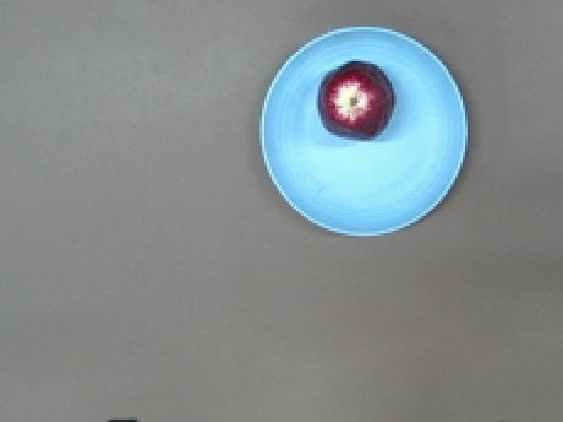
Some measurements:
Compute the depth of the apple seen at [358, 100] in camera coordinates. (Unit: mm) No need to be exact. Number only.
518
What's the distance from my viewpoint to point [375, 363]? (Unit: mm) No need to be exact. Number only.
645
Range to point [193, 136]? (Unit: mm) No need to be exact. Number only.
636
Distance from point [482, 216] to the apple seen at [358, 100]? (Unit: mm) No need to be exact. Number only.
189
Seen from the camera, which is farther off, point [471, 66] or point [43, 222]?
point [43, 222]
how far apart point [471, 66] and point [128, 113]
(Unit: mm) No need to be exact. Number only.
347
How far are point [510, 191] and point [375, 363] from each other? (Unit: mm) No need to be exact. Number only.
232
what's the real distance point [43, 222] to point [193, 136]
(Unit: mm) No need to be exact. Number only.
191
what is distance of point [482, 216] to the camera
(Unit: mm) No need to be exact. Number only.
600
